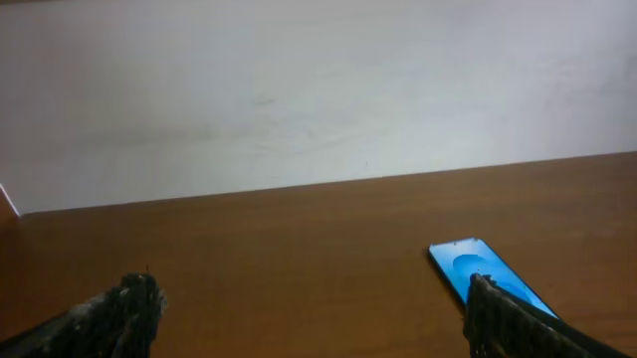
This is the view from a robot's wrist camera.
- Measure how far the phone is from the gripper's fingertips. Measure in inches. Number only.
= 13.8
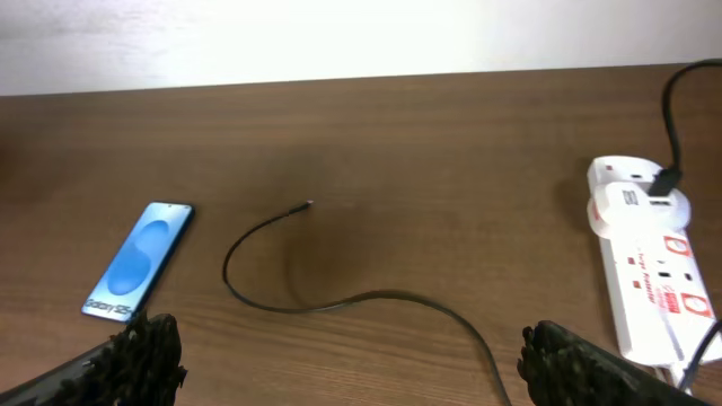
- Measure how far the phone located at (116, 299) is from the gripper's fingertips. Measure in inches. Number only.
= 16.9
